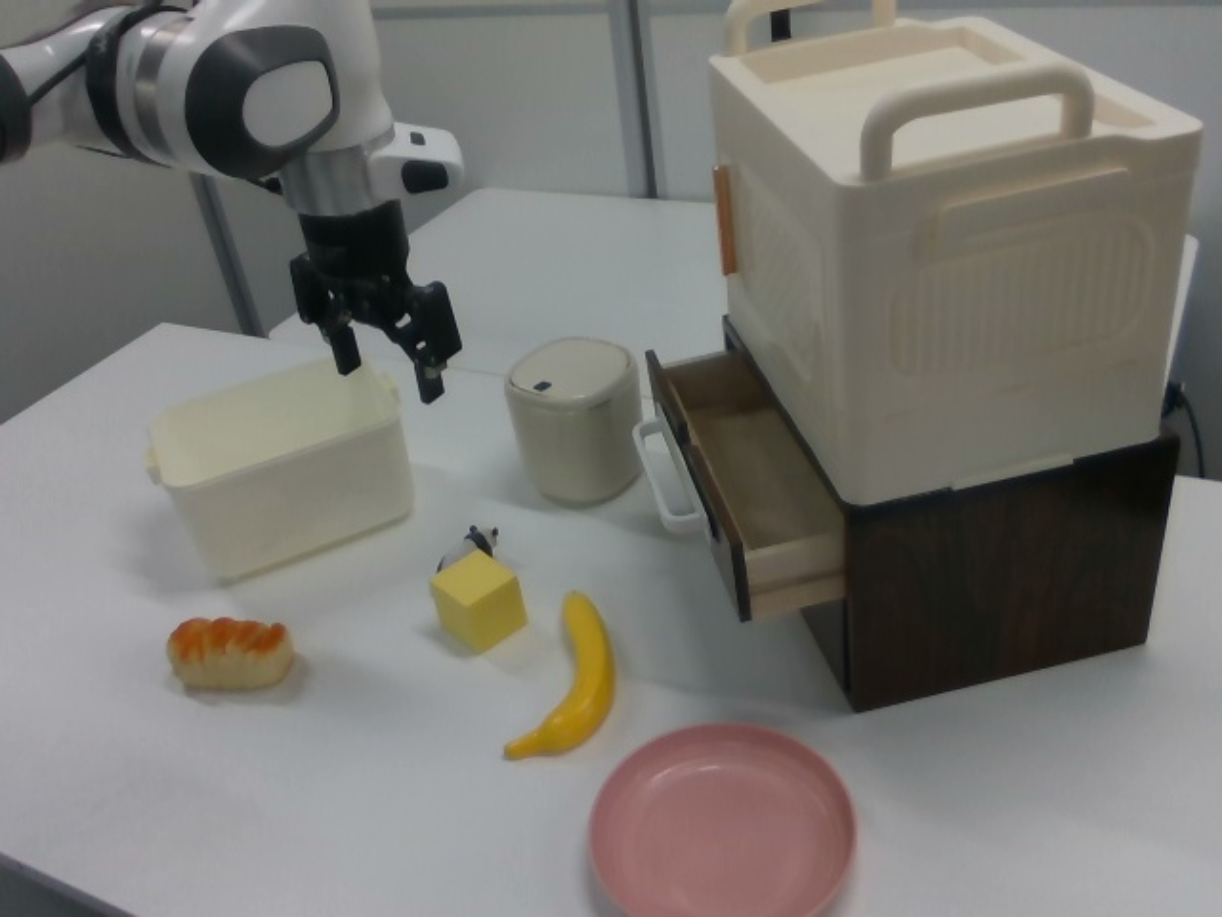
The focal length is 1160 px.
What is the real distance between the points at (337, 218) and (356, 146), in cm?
7.1
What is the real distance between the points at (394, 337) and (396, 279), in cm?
4.5
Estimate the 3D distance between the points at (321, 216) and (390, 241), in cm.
5.4
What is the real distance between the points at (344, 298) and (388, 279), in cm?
4.8
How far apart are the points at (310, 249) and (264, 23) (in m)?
0.183
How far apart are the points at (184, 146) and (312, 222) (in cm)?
14.4
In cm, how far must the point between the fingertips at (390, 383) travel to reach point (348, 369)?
4.4
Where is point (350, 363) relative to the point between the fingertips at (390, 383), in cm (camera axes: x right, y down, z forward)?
-3.7, -1.7, 1.7
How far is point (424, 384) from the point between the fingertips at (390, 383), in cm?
5.3
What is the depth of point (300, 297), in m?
0.936
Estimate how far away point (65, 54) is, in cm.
72.3
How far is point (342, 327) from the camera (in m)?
0.952
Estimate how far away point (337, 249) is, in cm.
84.0
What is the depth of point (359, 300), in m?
0.882
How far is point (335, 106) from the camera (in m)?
0.755
